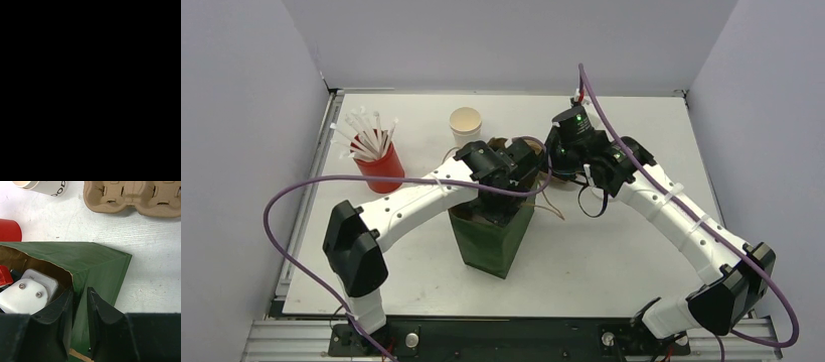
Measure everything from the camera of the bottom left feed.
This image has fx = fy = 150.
* **gripper lateral delta to the pulp cup carrier at (x=140, y=198) (centimetres; use signs: + is right):** 11
* **fingertip plane to the pulp cup carrier at (x=140, y=198) (centimetres):** 20
